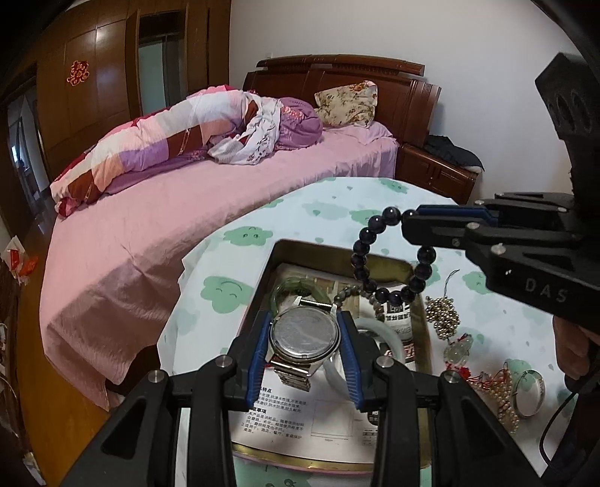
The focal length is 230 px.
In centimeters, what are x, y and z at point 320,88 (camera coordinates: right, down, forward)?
(15.0, -138.9, 151.1)

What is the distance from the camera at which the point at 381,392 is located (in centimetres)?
6.6

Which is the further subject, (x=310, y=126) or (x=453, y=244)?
(x=310, y=126)

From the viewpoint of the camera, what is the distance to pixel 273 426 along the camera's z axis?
0.139 metres

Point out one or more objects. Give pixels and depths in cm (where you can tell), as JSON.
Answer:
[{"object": "green bangle", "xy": [291, 287]}, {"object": "pearl string", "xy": [498, 390]}, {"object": "pale stone charm", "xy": [457, 348], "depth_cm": 19.1}, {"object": "metal tin", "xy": [264, 285]}, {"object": "silver watch", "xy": [305, 334], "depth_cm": 10.5}, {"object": "pale bangle", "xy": [371, 326]}]

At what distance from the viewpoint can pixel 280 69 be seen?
172.2 centimetres

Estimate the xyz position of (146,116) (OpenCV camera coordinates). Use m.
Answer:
(-0.746, -0.677, 0.752)

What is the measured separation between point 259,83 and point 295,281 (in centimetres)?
257.5

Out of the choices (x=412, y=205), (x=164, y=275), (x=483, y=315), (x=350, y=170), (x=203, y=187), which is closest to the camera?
(x=483, y=315)

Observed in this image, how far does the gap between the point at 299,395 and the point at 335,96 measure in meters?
1.719

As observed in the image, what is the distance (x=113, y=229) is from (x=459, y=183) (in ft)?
5.452

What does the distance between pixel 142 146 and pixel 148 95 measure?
294.2 cm

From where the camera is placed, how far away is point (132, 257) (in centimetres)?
48.5

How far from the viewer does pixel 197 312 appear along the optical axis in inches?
8.35

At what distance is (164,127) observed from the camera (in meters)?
0.730

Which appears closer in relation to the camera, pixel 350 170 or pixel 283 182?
pixel 283 182

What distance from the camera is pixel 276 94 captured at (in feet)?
6.022

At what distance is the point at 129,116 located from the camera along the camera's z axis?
69.63 inches
